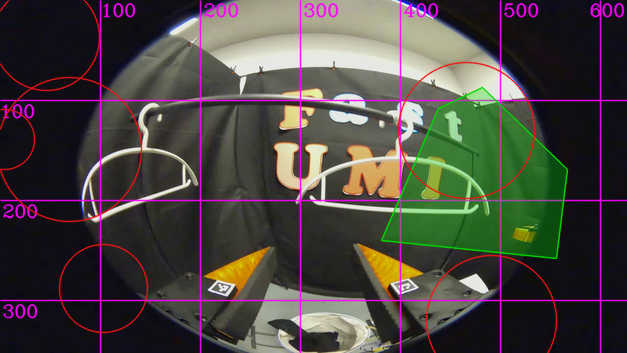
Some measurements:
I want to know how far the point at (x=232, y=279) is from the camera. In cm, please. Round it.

It's about 7 cm away.

